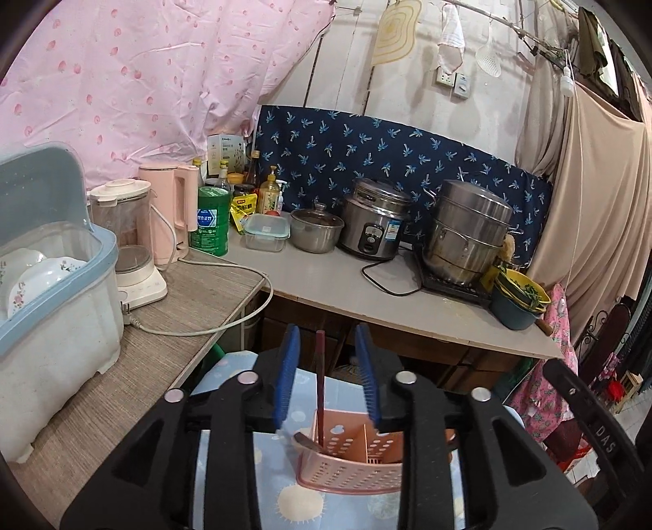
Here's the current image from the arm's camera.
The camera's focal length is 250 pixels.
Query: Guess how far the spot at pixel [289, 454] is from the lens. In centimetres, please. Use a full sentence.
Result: Looking through the camera, the spot at pixel [289, 454] is about 29.1 cm away.
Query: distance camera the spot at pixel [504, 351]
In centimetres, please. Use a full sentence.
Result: The spot at pixel [504, 351] lies at roughly 57.5 cm from the camera.
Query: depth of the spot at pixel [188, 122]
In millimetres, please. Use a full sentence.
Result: The camera sees the spot at pixel [188, 122] at a depth of 614 mm.
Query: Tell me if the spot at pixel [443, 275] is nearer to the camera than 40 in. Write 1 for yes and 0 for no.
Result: 1
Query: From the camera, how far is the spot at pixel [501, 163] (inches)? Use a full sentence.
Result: The estimated depth of the spot at pixel [501, 163] from the camera is 34.0 in.
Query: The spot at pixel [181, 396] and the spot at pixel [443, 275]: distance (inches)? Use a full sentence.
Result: The 3D distance between the spot at pixel [181, 396] and the spot at pixel [443, 275] comes to 33.1 in.
